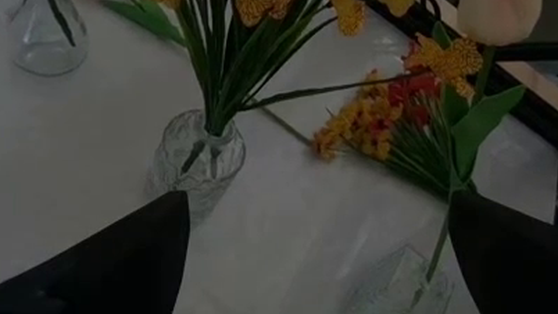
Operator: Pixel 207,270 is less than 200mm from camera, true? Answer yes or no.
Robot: No.
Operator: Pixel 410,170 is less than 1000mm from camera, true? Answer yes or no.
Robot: Yes.
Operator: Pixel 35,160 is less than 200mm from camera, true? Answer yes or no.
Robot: No.
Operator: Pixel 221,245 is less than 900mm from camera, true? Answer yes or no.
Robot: Yes.
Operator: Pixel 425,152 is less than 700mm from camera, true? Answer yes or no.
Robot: Yes.
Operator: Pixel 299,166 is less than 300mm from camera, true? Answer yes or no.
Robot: No.
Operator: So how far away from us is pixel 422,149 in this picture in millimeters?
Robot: 503mm.
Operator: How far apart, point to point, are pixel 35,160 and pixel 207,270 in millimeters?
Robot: 163mm.
